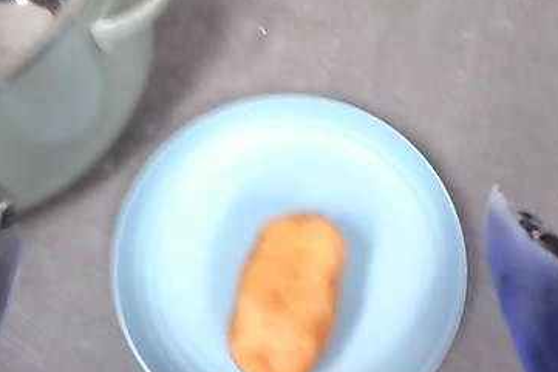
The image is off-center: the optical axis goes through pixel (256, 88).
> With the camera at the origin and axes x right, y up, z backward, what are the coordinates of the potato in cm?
(1.4, -11.5, -34.7)
